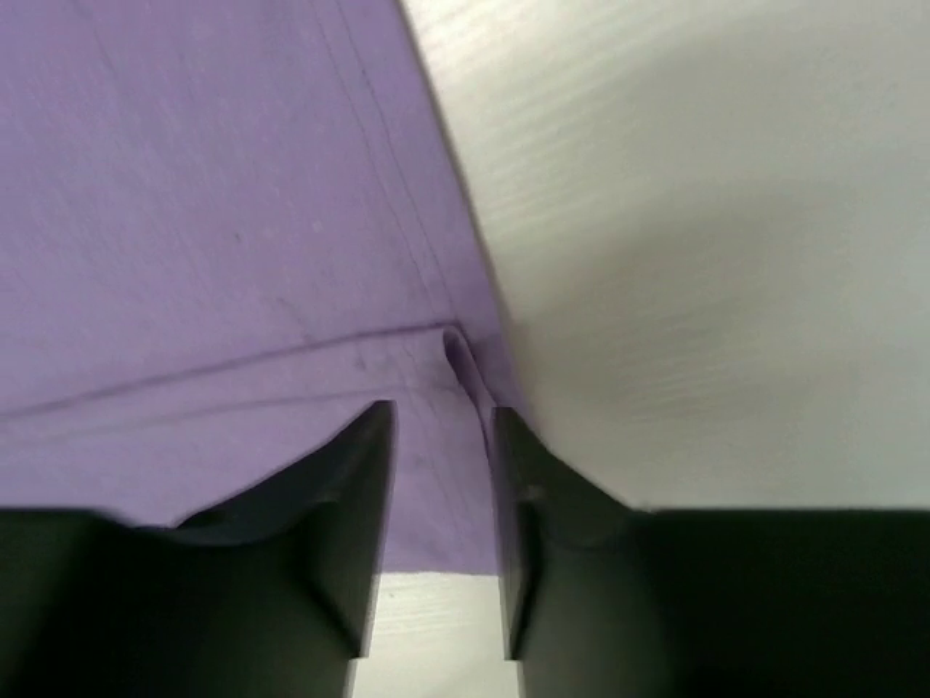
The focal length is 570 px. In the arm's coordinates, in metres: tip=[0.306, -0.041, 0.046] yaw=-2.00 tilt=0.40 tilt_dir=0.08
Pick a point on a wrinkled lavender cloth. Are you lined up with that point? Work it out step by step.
Wrinkled lavender cloth: pixel (240, 261)
Spot straight below the gripper: (470, 351)
Error right in the image ≈ -0.074 m
Error up in the image ≈ 0.024 m
Image right, in the arm's axes = (cos(yaw), sin(yaw)) = (cos(-2.00), sin(-2.00)) = (-0.416, -0.909)
Image up, in the arm's axes = (-sin(yaw), cos(yaw)) = (0.909, -0.416)
Move = error right × image right + error up × image up = -0.074 × (-0.416, -0.909) + 0.024 × (0.909, -0.416) = (0.053, 0.057) m
New position = tip + move = (0.306, -0.041) + (0.053, 0.057) = (0.359, 0.016) m
Length of the move = √(0.053² + 0.057²) = 0.078 m
Lined up (within 0.02 m)? 0.078 ≥ 0.02, so no
